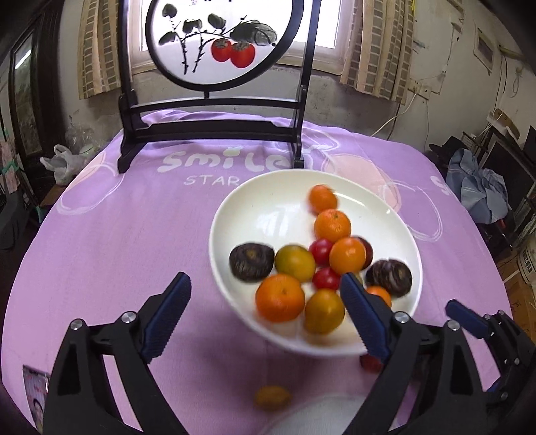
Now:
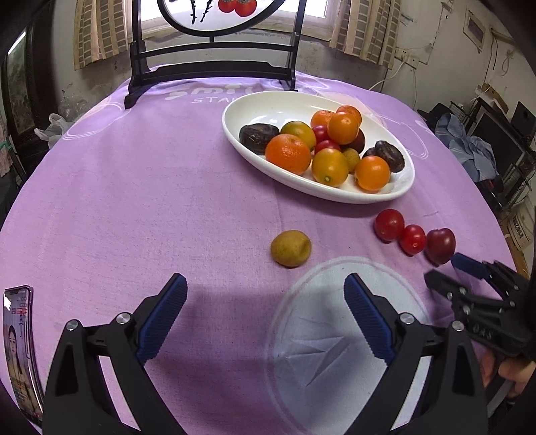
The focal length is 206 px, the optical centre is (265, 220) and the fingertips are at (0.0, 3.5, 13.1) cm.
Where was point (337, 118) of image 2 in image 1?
[340, 248]
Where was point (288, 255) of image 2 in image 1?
[269, 404]
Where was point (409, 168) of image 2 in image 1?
[417, 282]
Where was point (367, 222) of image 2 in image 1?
[357, 355]
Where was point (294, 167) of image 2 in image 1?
[285, 318]
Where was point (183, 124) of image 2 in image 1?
[172, 221]
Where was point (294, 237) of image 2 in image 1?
[277, 393]
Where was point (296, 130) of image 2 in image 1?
[292, 259]
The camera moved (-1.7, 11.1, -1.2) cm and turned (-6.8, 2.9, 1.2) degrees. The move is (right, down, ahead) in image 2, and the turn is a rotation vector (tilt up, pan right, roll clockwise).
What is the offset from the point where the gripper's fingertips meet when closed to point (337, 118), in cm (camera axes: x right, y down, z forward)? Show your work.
In image 1: (340, 248)
Lens distortion: too large to triangulate
Depth ≈ 18.8 cm
Right of the camera ≈ 7.6 cm
Down from the camera ≈ -10.7 cm
Offset = (right, down, depth) - fingertips = (7.6, -10.7, 18.8) - (0.0, 3.5, 13.1) = (7.6, -14.2, 5.7) cm
If I closed now, would that point be between the fingertips? no
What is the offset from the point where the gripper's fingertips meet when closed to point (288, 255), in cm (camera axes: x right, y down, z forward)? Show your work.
In image 1: (269, 404)
Lens distortion: too large to triangulate
Depth ≈ 14.0 cm
Right of the camera = (x - centre x) · depth / focal length = (288 - 265) · 14.0 / 206 = 1.6 cm
Down from the camera = (y - centre y) · depth / focal length = (255 - 220) · 14.0 / 206 = 2.4 cm
Offset = (right, down, depth) - fingertips = (1.6, 2.4, 14.0) - (0.0, 3.5, 13.1) = (1.6, -1.1, 0.9) cm
If I closed now, would that point be between the fingertips? maybe
